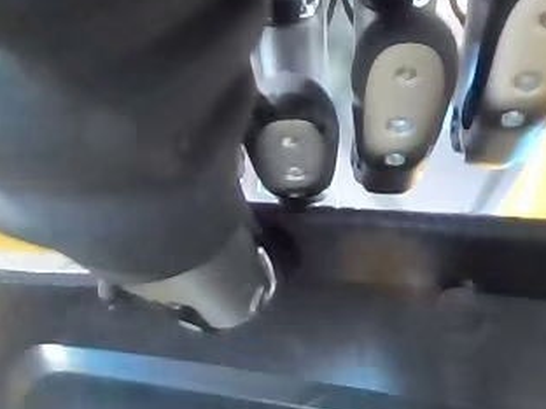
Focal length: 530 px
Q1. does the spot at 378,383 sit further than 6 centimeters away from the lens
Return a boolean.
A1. true

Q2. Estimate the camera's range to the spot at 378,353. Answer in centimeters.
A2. 10.8 centimeters

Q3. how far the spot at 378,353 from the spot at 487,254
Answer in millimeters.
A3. 31 millimeters

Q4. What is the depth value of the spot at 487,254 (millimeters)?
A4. 99 millimeters

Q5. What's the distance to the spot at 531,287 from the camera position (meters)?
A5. 0.097 meters

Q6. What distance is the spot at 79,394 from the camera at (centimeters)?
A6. 14.2 centimeters

